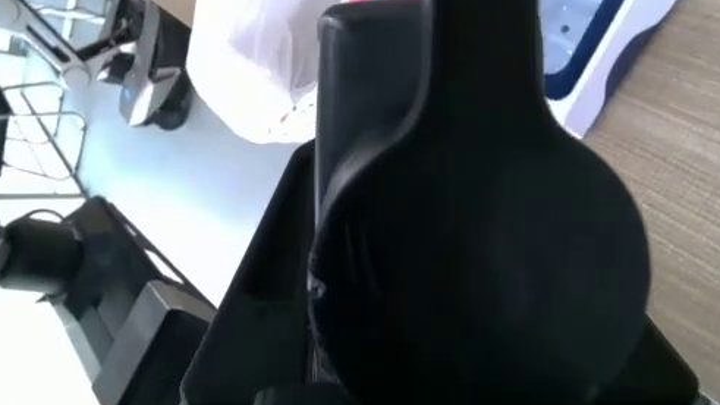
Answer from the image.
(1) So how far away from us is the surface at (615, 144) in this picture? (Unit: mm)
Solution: 299 millimetres
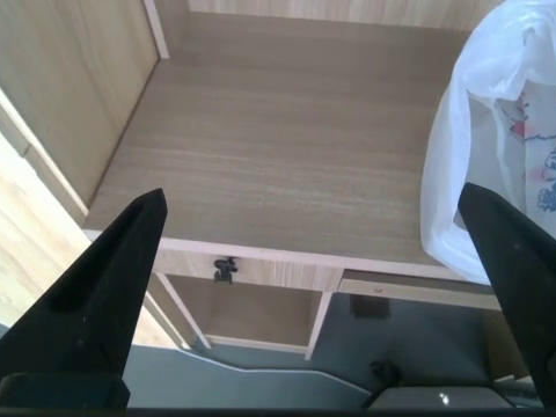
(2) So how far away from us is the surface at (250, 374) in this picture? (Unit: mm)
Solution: 1008 millimetres
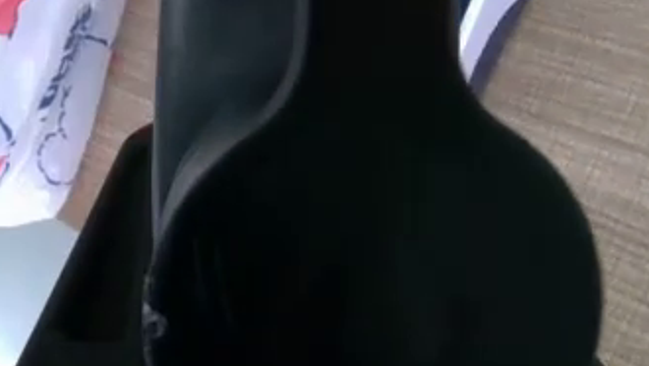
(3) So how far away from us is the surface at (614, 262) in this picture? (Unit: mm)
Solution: 238 millimetres
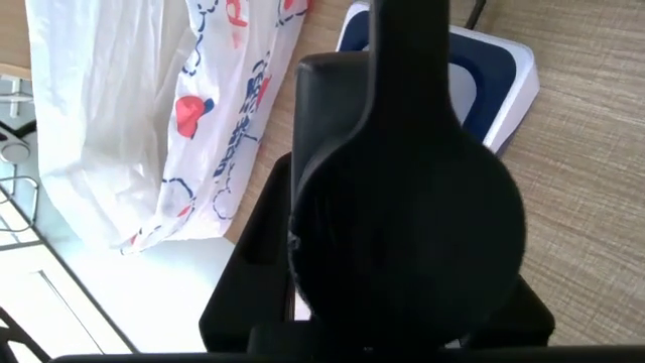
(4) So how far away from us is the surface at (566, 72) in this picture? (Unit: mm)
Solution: 168 millimetres
